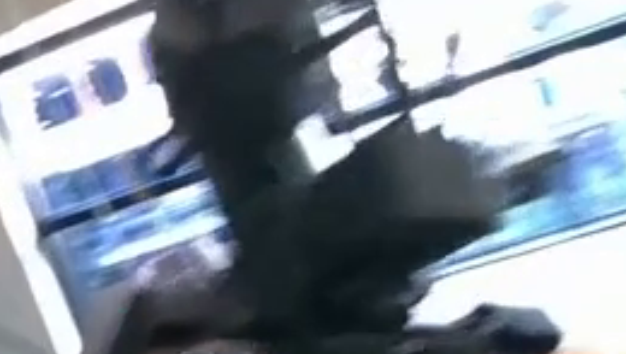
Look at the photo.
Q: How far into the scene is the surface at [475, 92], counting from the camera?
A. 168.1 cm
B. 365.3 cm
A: B
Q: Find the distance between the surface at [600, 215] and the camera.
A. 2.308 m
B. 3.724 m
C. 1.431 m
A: B
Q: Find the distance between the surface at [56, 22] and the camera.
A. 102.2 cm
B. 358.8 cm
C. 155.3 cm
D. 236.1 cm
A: B
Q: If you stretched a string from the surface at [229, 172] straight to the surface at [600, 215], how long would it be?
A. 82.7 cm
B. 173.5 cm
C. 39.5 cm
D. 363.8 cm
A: D
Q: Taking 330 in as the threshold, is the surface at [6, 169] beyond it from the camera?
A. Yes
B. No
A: B
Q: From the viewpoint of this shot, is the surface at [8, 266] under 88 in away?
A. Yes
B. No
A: B
